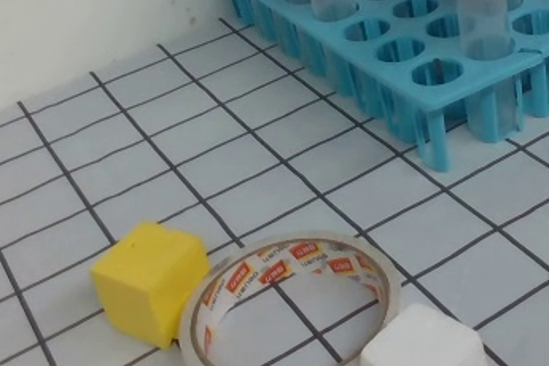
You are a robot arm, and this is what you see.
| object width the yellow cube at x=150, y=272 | 0.04m |
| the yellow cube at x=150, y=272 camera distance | 0.40m |
